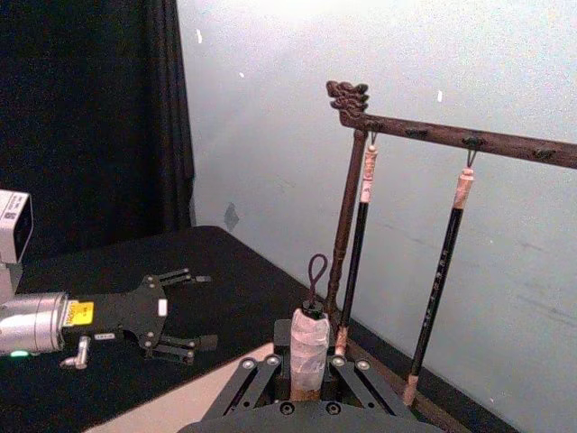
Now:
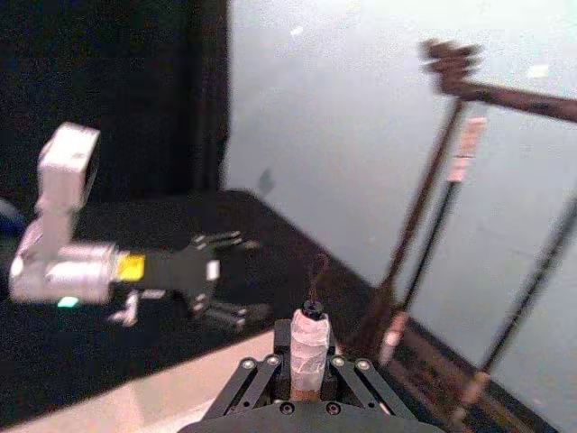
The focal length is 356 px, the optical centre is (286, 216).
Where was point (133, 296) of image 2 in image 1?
[84, 341]
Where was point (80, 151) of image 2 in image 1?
[12, 211]
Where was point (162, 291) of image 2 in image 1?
[113, 333]
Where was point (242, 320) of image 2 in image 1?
[192, 353]
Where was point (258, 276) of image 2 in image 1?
[223, 308]
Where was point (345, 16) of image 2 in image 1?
[280, 59]
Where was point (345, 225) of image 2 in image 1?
[305, 250]
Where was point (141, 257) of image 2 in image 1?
[91, 302]
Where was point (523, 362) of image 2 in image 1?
[473, 362]
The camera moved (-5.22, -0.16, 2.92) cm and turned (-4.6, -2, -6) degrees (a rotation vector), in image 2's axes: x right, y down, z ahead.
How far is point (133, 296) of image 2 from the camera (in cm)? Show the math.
In image 1: (84, 341)
Lens distortion: small
With the camera's turn undone = (84, 341) rotated by (4.6, 2, 6) degrees = (94, 288)
Shift in x = 94 - 133 = -39 px
Pixels from centre = 94 - 286 = -192 px
Depth = (focal length × move right - pixels from centre × move ahead) / shift = (356 × (-5.22) - (-192) × 2.92) / (-39) = (-1858.32 - (-560.64)) / (-39) = -1297.68 / (-39) = 33.3 cm
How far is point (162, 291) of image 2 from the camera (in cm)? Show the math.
In image 1: (113, 333)
Lens distortion: small
With the camera's turn undone = (113, 333) rotated by (4.6, 2, 6) degrees = (122, 283)
Shift in x = 122 - 162 = -40 px
Pixels from centre = 122 - 286 = -164 px
Depth = (focal length × move right - pixels from centre × move ahead) / shift = (356 × (-5.22) - (-164) × 2.92) / (-40) = (-1858.32 - (-478.88)) / (-40) = -1379.44 / (-40) = 34.5 cm
